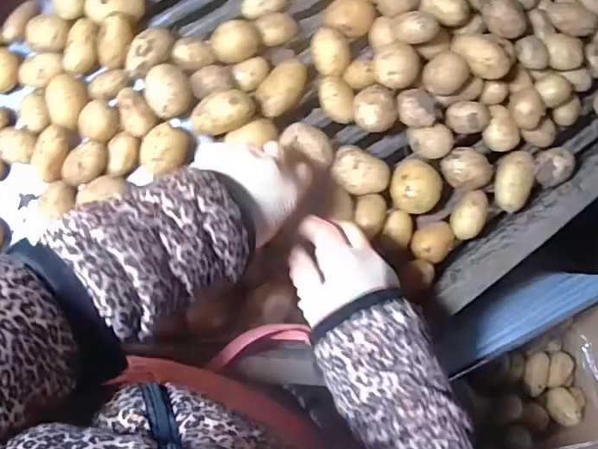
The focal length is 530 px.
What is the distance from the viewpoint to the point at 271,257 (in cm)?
47.7

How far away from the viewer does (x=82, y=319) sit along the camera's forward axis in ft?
0.935

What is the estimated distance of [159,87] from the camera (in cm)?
47.8

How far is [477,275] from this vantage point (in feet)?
1.642

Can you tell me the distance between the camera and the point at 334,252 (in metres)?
0.407

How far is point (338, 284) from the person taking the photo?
1.320 feet

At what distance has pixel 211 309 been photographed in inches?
18.66

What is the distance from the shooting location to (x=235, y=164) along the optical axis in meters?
0.405

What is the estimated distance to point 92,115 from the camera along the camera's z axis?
0.462 metres

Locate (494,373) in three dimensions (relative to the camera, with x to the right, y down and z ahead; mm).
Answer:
(259, 194, 647)
